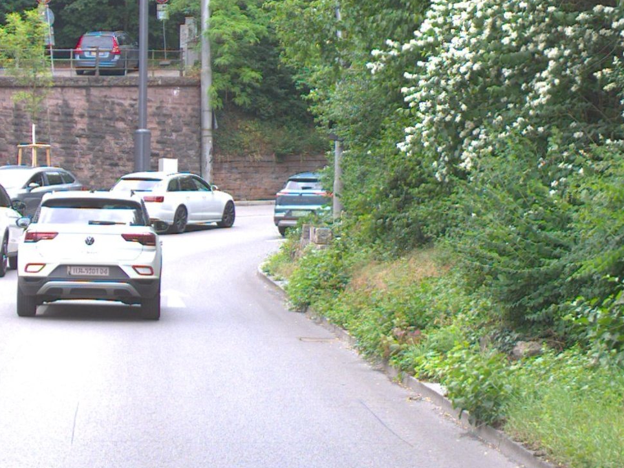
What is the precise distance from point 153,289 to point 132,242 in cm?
61

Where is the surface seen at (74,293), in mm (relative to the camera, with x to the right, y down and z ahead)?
(-2811, 704, 26137)

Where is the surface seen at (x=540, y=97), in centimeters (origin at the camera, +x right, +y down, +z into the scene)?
(215, -128, 2105)

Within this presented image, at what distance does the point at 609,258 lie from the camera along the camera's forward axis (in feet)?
54.8

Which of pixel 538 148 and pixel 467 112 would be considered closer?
pixel 538 148

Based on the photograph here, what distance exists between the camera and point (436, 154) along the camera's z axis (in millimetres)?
26647

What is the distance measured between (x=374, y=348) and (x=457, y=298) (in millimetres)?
1742

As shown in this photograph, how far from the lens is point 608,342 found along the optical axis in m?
17.1

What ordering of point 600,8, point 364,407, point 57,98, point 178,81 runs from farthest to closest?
point 178,81
point 57,98
point 600,8
point 364,407

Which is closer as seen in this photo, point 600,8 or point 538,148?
point 538,148

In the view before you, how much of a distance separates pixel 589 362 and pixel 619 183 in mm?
2219

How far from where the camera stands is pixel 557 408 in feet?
45.4

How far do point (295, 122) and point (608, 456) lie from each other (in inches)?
2520

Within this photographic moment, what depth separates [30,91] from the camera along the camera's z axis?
220 ft

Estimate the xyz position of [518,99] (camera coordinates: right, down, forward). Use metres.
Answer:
(1.98, -1.29, 21.47)

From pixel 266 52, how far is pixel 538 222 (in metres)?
56.9

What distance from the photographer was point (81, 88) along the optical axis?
68589mm

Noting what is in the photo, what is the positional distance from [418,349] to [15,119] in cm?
4841

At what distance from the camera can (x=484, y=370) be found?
649 inches

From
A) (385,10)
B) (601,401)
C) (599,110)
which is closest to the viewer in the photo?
(601,401)

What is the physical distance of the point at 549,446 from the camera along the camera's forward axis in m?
13.1

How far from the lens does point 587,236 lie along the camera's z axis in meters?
17.7
